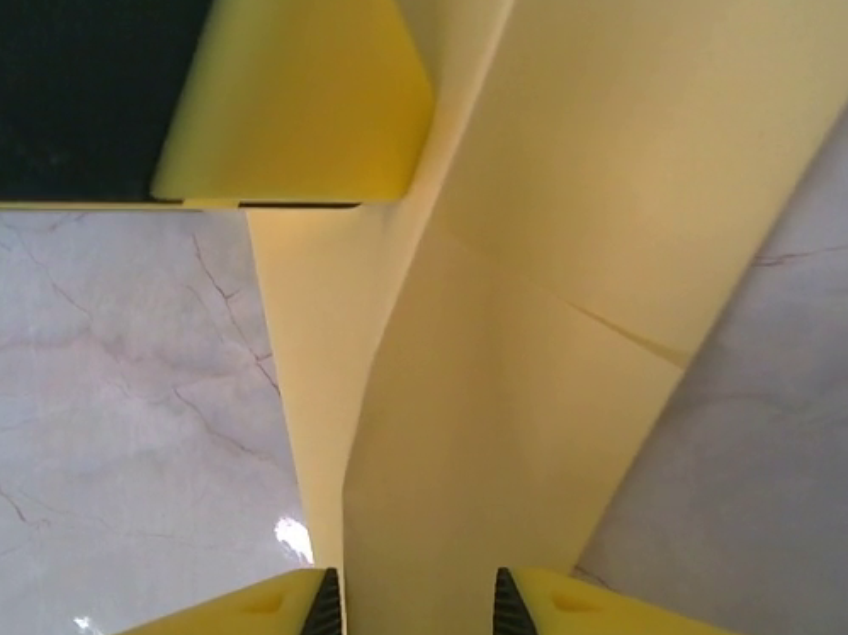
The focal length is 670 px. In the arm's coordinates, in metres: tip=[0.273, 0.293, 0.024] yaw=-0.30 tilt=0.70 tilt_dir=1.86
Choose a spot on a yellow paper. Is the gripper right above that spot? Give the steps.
Yellow paper: pixel (485, 338)
Going straight down, the gripper lands at: (453, 581)
Offset right in the picture ~ 0.007 m
Offset up in the picture ~ 0.038 m
Picture right, in the arm's axes = (cos(yaw), sin(yaw)) = (cos(-0.30), sin(-0.30)) = (0.955, -0.296)
Picture up, in the arm's axes = (-sin(yaw), cos(yaw)) = (0.296, 0.955)
Move = offset right * picture right + offset up * picture up = 0.007 * (0.955, -0.296) + 0.038 * (0.296, 0.955) = (0.018, 0.034) m
New position = tip + move = (0.273, 0.293) + (0.018, 0.034) = (0.291, 0.327) m
Distance to move = sqrt(0.018**2 + 0.034**2) = 0.038 m
Lined up (within 0.02 m)? 0.038 >= 0.02, so no
